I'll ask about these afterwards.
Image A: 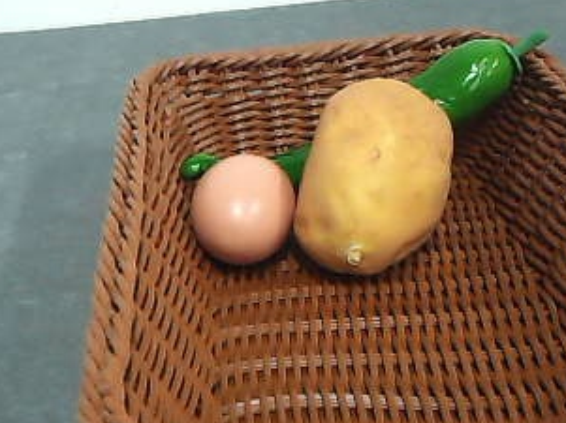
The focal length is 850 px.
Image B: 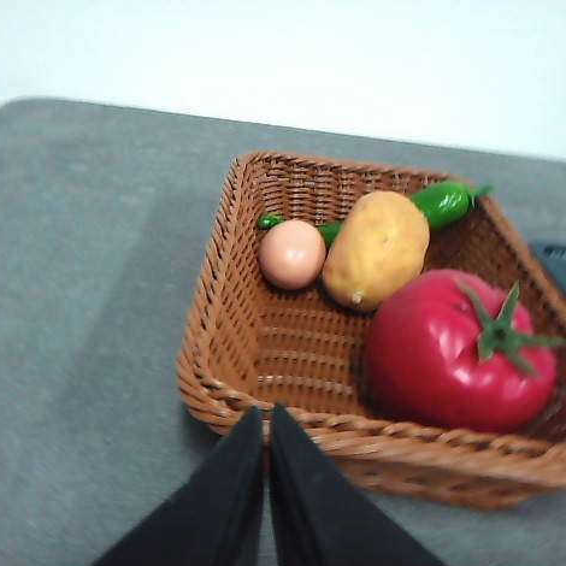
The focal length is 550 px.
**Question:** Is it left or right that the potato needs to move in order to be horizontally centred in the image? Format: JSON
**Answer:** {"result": "left"}

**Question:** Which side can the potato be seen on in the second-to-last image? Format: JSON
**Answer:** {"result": "right"}

